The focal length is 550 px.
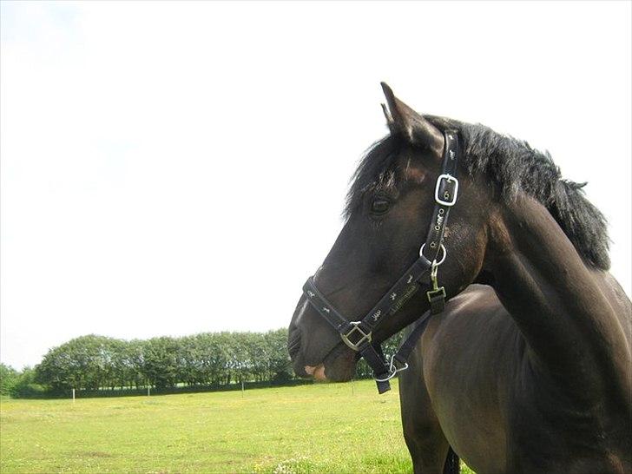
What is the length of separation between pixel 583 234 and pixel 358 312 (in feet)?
4.37

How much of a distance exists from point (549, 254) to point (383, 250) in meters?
0.86

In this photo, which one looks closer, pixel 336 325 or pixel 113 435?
pixel 336 325

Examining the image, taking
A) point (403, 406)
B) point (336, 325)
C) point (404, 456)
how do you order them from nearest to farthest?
point (336, 325)
point (403, 406)
point (404, 456)

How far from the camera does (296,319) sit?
2750mm

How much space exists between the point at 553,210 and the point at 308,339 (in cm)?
150

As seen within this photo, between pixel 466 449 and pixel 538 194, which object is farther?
pixel 466 449

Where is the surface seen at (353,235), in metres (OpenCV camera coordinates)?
(0.19, -0.01, 2.72)

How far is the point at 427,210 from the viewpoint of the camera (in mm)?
2654

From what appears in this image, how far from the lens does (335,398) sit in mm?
48750

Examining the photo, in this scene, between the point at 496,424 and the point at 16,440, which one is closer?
the point at 496,424

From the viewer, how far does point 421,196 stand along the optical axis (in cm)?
268

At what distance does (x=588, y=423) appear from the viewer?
2746mm

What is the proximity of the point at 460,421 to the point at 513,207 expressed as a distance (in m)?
2.06

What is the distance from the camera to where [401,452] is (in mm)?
11531

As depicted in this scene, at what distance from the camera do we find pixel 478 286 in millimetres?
6066

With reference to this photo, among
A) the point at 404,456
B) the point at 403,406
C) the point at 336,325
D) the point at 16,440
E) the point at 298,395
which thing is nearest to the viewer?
the point at 336,325

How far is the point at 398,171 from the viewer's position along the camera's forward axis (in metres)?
2.71

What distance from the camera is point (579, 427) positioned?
2.76 meters

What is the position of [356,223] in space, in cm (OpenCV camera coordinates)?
(20, -7, 274)

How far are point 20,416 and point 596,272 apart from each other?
155 ft

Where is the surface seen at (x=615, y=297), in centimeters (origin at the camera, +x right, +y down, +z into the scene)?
(168, 34, 309)

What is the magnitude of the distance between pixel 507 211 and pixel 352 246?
80cm
